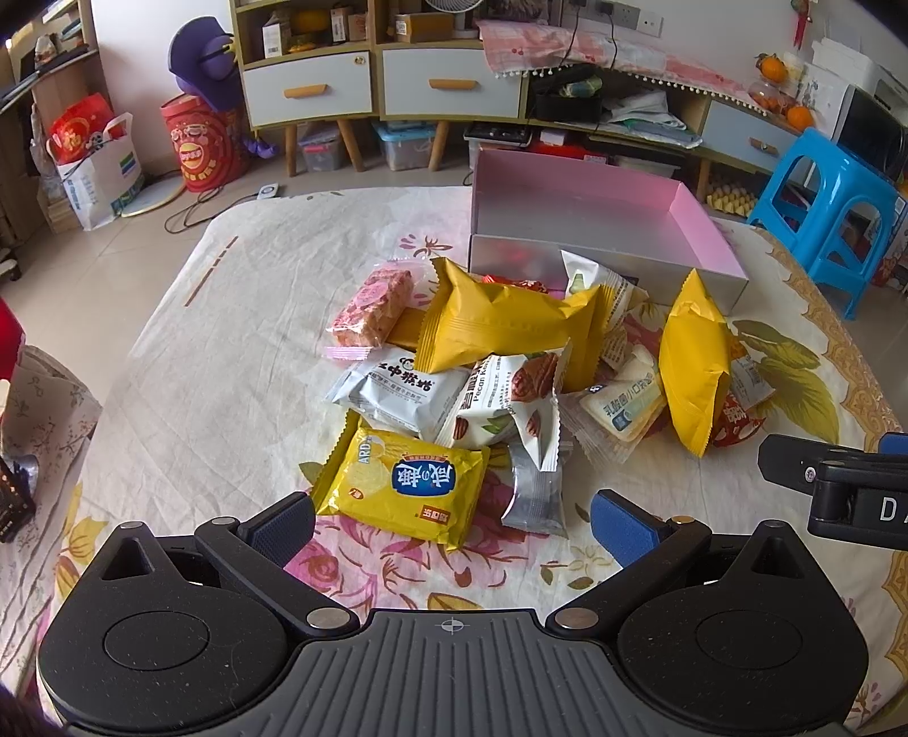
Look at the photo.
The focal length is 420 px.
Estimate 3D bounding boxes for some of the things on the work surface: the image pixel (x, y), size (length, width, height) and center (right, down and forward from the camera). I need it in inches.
- white snack packet: [536, 505], [1.9, 1.4, 0.6], [1.8, 2.7, 8.9] in
- yellow snack packet: [390, 481], [3.5, 2.2, 0.8], [-1.2, 2.5, 8.9] in
- white snack packet: [500, 394], [2.6, 2.6, 2.1], [1.1, 1.0, 9.4] in

